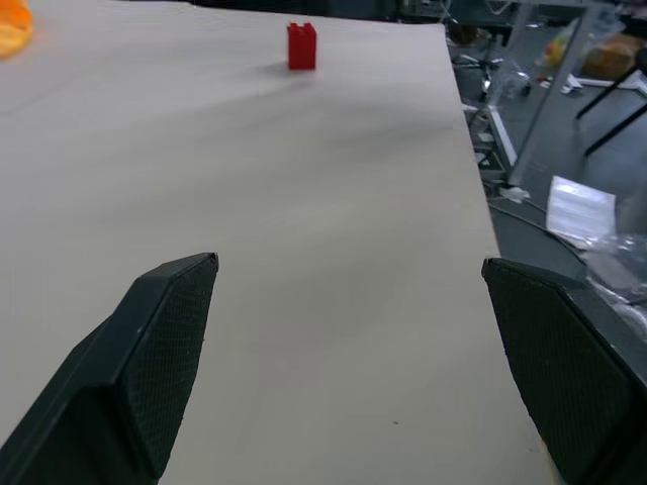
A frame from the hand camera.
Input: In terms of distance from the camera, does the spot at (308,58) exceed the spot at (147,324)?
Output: yes
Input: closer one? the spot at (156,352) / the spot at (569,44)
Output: The nearer one is the spot at (156,352).
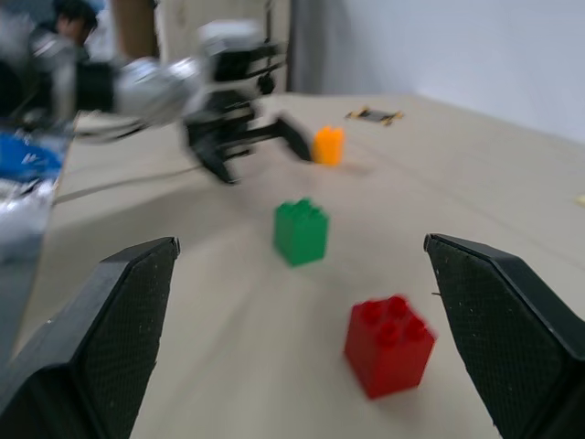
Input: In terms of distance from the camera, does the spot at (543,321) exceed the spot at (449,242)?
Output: no
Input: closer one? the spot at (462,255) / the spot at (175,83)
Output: The nearer one is the spot at (462,255).
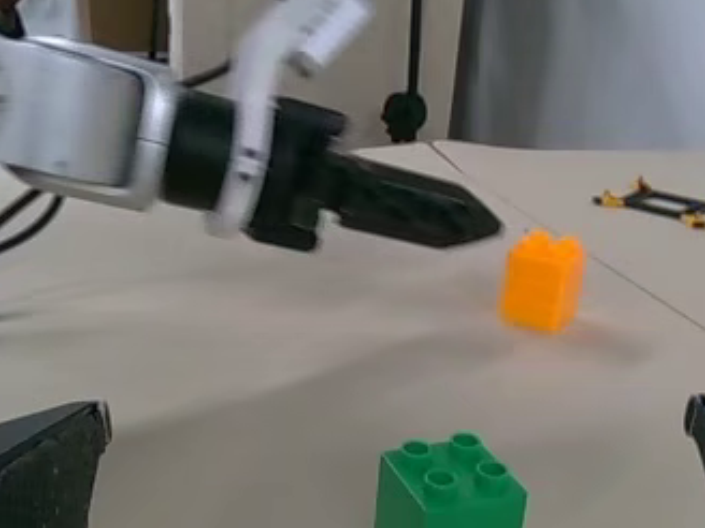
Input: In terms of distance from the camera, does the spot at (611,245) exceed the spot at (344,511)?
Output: yes
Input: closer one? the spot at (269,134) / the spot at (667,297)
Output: The nearer one is the spot at (269,134).
